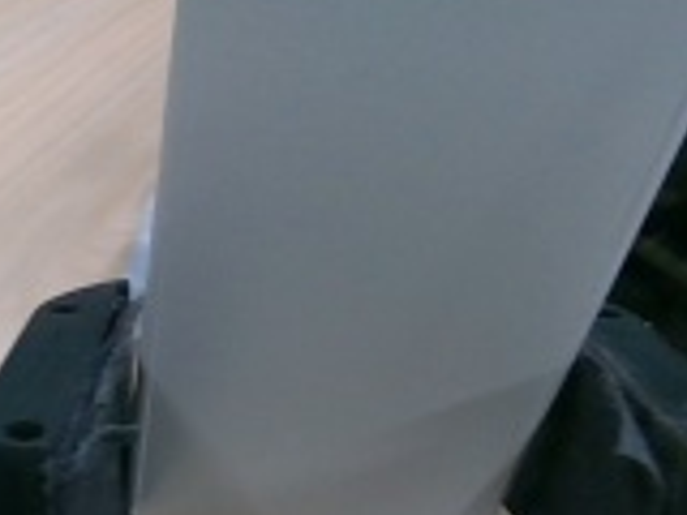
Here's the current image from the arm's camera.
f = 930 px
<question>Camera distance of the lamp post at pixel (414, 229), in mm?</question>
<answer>80</answer>
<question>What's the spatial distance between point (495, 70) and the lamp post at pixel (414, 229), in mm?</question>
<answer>15</answer>
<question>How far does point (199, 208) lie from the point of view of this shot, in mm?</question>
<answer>79</answer>
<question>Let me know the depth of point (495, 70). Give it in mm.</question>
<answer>74</answer>
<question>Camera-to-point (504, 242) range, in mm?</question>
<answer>81</answer>
